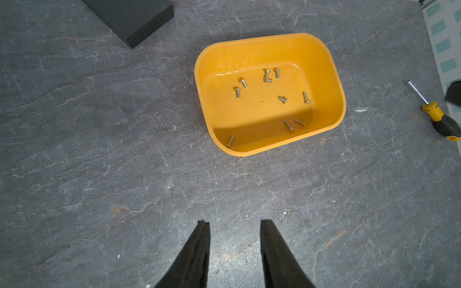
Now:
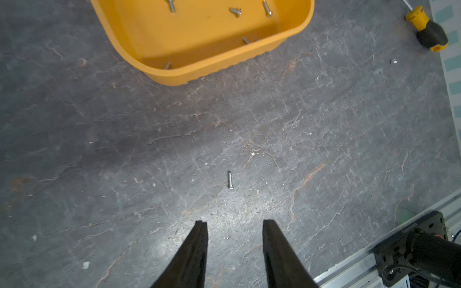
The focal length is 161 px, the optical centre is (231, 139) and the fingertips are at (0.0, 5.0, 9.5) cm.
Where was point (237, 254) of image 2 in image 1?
out of view
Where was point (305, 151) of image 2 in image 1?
[329, 216]
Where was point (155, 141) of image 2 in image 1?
[212, 192]
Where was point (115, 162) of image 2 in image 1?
[182, 205]
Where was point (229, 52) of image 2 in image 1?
[279, 143]
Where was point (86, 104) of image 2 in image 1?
[171, 158]
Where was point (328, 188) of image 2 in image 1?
[347, 255]
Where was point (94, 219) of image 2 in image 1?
[159, 249]
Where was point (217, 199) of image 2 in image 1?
[252, 248]
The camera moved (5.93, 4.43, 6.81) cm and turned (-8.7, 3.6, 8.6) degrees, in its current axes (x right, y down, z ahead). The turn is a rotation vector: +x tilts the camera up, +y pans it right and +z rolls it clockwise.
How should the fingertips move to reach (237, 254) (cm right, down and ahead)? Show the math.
Same point in image 1: out of view, so can't triangulate
Depth by eye ≈ 23.2 cm
Right of the camera ≈ 0.8 cm
Down from the camera ≈ 15.5 cm
Offset = (right, down, depth) - fingertips = (0.8, 15.5, 23.2) - (0.0, 5.0, 9.5) = (0.8, 10.5, 13.7) cm
Between the fingers? no
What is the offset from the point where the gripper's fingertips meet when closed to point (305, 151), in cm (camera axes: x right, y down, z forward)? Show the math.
Same point in image 1: (329, 216)
Lens distortion: small, but non-square pixels can throw off triangulation
Depth by eye ≈ 27.2 cm
Right of the camera ≈ 12.4 cm
Down from the camera ≈ 1.8 cm
Offset = (right, down, depth) - fingertips = (12.4, 1.8, 27.2) - (0.0, 5.0, 9.5) = (12.4, -3.2, 17.7) cm
Between the fingers? no
